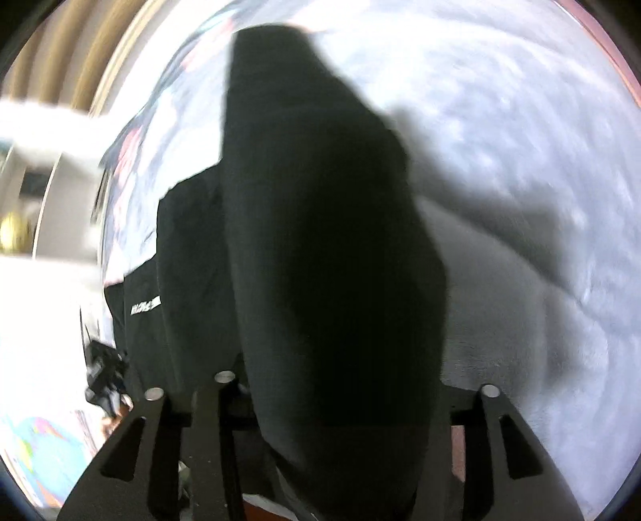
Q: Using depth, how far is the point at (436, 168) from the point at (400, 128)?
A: 4.0 cm
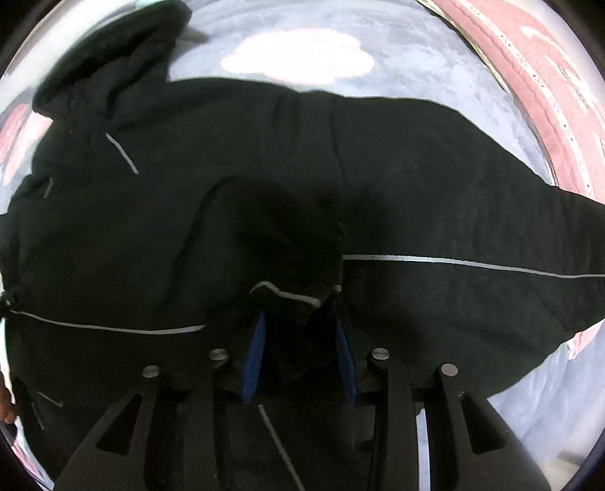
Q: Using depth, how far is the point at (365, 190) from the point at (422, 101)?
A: 12.2 cm
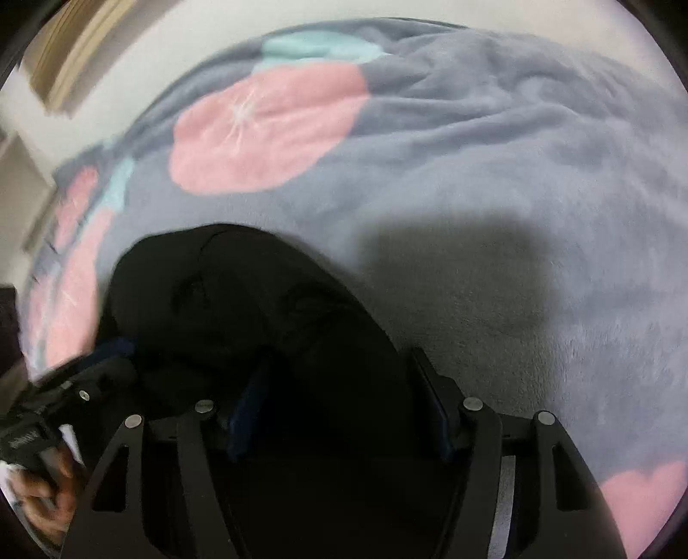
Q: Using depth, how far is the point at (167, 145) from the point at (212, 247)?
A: 18.6 cm
